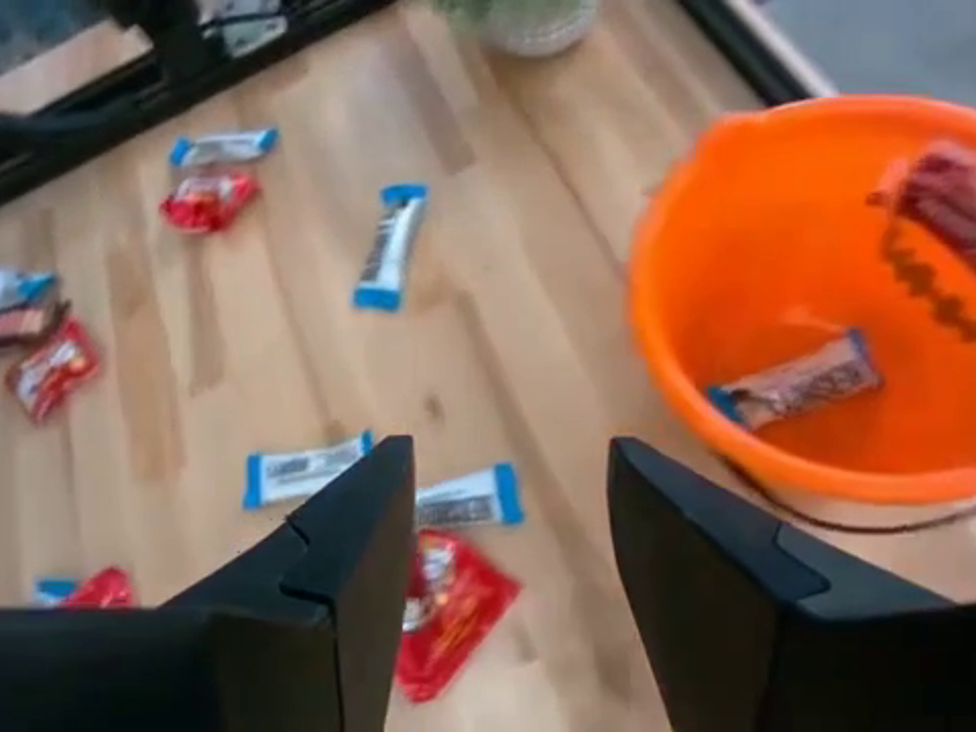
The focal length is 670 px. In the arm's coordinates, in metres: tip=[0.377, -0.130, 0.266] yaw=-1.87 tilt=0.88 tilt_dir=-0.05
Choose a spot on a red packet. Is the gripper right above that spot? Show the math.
Red packet: at (460, 592)
Going straight down, the gripper lands at: (632, 632)
Gap right in the picture ≈ -0.086 m
Gap up in the picture ≈ 0.021 m
Picture right, in the arm's axes = (cos(yaw), sin(yaw)) = (cos(-1.87), sin(-1.87)) = (-0.295, -0.956)
Picture up, in the arm's axes = (-sin(yaw), cos(yaw)) = (0.956, -0.295)
Move = gap right × picture right + gap up × picture up = -0.086 × (-0.295, -0.956) + 0.021 × (0.956, -0.295) = (0.045, 0.076) m
New position = tip + move = (0.377, -0.130) + (0.045, 0.076) = (0.422, -0.054) m
Length of the move = √(0.045² + 0.076²) = 0.088 m
Lined up (within 0.02 m)? 0.088 ≥ 0.02, so no
